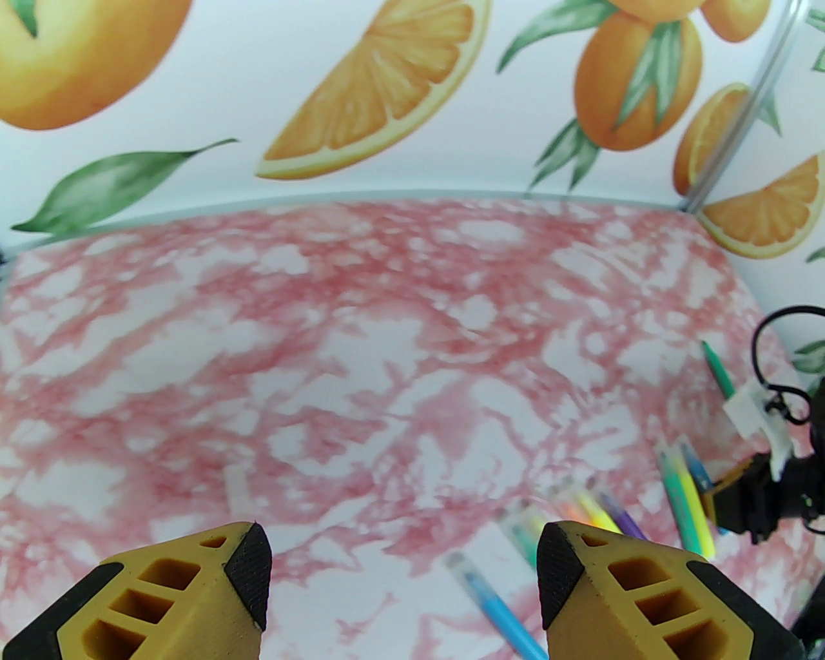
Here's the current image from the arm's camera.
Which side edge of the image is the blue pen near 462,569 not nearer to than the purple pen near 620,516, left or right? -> right
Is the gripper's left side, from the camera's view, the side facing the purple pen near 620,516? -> no
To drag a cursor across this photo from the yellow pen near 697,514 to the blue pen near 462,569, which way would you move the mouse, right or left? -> left
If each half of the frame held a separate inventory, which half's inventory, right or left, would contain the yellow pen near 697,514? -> right
